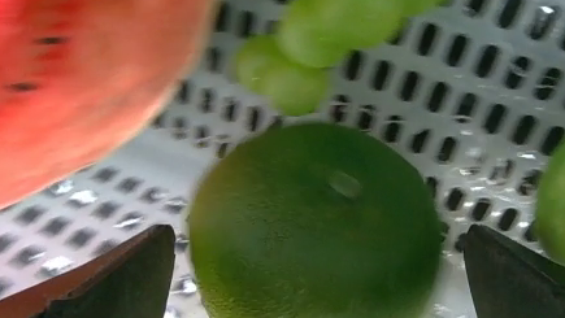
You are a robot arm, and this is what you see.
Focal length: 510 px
(1) Relative to the photo, should the green lime be pushed down or up so it arrives at the watermelon slice?
Solution: up
(2) what side of the gripper is the watermelon slice on, horizontally speaking, in this image?
Solution: left
(3) Reply with right or left: which side of the green lime is the watermelon slice on in the image?
Solution: left
